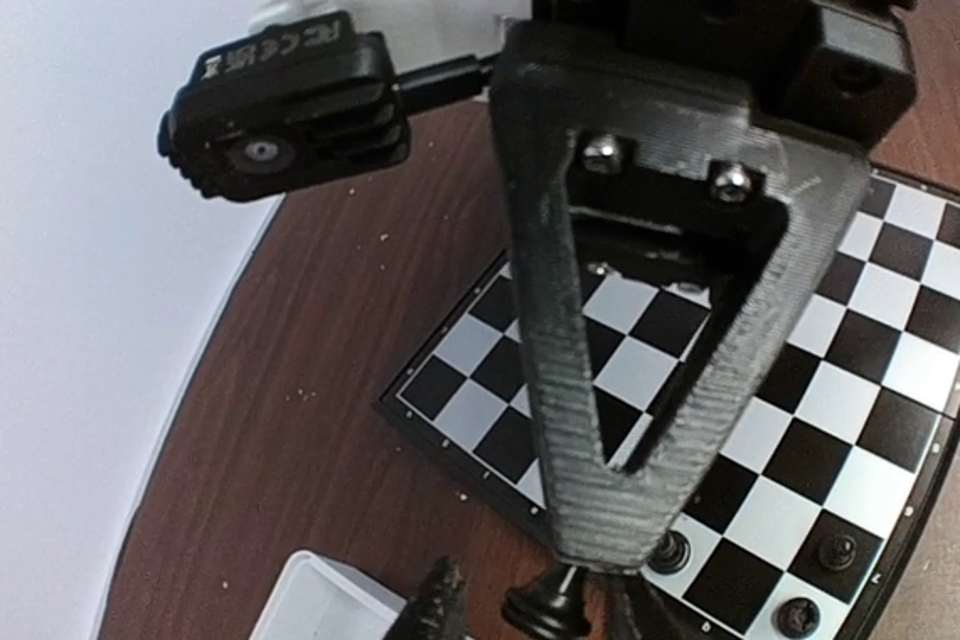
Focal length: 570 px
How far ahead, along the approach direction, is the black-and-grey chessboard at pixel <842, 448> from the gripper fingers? It's 10.7cm.
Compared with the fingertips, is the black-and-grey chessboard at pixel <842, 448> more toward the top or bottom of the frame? The black-and-grey chessboard at pixel <842, 448> is nearer the top of the frame than the fingertips.
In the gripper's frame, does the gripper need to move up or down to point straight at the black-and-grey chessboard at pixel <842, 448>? The gripper should go down.
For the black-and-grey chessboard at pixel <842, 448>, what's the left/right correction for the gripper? Estimate: 13.5cm right.
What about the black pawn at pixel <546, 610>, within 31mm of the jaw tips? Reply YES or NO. YES
